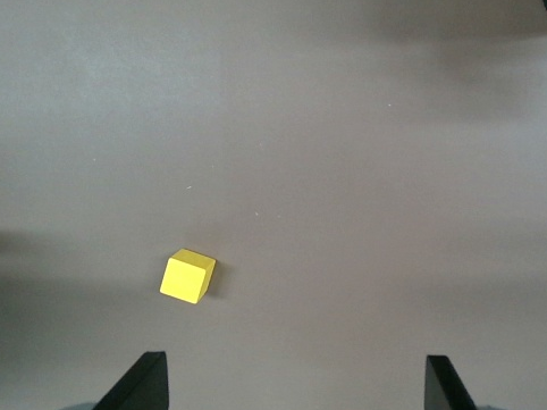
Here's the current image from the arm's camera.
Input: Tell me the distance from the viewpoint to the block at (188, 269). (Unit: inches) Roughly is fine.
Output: approx. 22 inches
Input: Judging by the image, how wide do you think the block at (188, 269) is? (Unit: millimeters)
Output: approx. 56 millimeters
